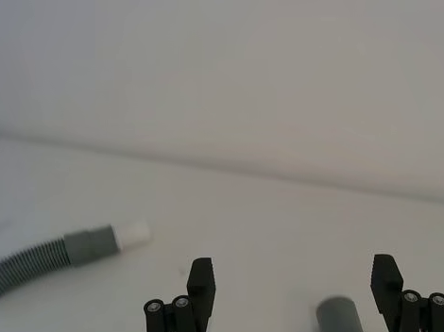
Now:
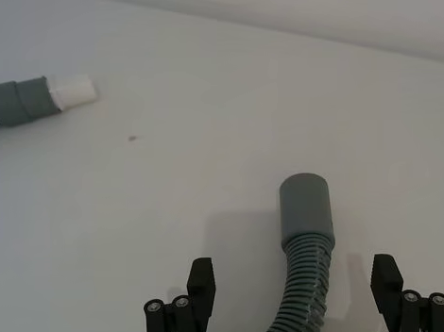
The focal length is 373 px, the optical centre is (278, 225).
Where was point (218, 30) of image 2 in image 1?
[242, 181]
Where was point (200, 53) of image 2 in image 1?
[229, 199]
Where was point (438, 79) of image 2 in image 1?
[423, 214]
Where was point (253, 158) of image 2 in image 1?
[286, 285]
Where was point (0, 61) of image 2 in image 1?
[66, 211]
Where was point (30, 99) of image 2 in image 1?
[99, 242]
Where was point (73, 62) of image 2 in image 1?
[126, 210]
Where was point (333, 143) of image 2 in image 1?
[350, 269]
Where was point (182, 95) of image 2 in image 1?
[219, 234]
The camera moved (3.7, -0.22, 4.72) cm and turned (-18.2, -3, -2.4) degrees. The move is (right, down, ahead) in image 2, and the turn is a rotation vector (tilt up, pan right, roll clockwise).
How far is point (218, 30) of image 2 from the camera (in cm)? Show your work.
In image 1: (242, 181)
Lens distortion: small
With the camera's turn undone = (242, 181) rotated by (18.2, 3, 2.4) degrees = (264, 51)
Parallax in x = 264 - 218 = 46 px
Pixels from centre = 264 - 278 = -14 px
Depth = (focal length × move right - pixels from centre × move ahead) / parallax = (373 × 3.7 - (-14) × 4.72) / 46 = (1380.1 - (-66.08)) / 46 = 1446.18 / 46 = 31.4 cm
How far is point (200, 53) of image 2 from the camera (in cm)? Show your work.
In image 1: (229, 199)
Lens distortion: small
With the camera's turn undone = (229, 199) rotated by (18.2, 3, 2.4) degrees = (250, 72)
Parallax in x = 250 - 200 = 50 px
Pixels from centre = 250 - 278 = -28 px
Depth = (focal length × move right - pixels from centre × move ahead) / parallax = (373 × 3.7 - (-28) × 4.72) / 50 = (1380.1 - (-132.16)) / 50 = 1512.26 / 50 = 30.2 cm
